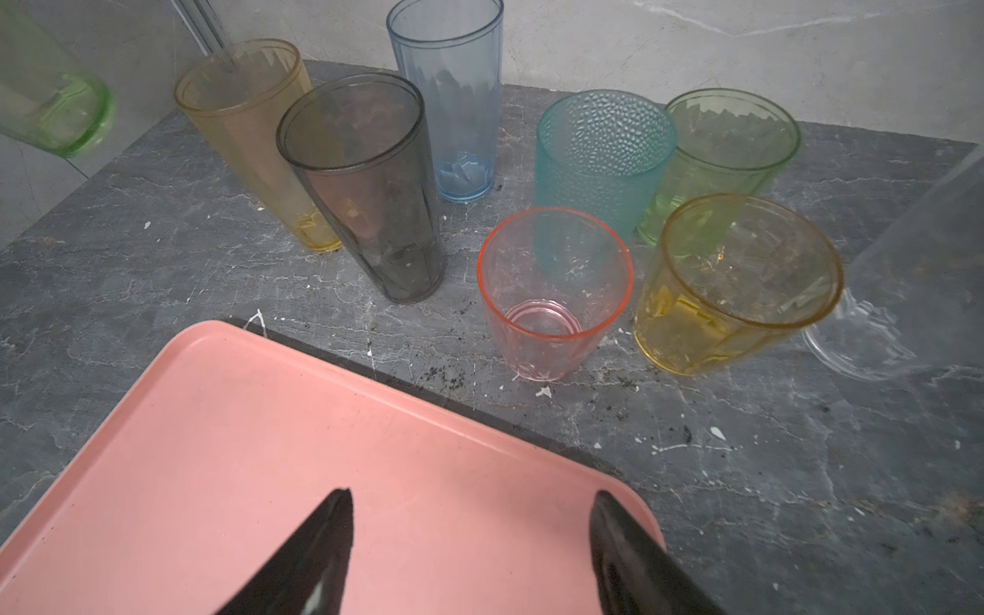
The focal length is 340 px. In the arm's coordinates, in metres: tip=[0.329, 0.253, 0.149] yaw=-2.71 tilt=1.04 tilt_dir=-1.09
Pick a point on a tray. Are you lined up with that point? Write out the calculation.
Tray: at (267, 453)
Spot straight below the gripper: (487, 525)
Gap right in the picture ≈ -0.153 m
Gap up in the picture ≈ 0.043 m
Picture right, in the arm's axes = (cos(yaw), sin(yaw)) = (cos(-2.71), sin(-2.71)) = (-0.908, -0.418)
Picture up, in the arm's axes = (-sin(yaw), cos(yaw)) = (0.418, -0.908)
Move = gap right × picture right + gap up × picture up = -0.153 × (-0.908, -0.418) + 0.043 × (0.418, -0.908) = (0.157, 0.025) m
New position = tip + move = (0.329, 0.253) + (0.157, 0.025) = (0.486, 0.278) m
Distance to move = √(0.157² + 0.025²) = 0.159 m
Lined up (within 0.02 m)? 0.159 ≥ 0.02, so no
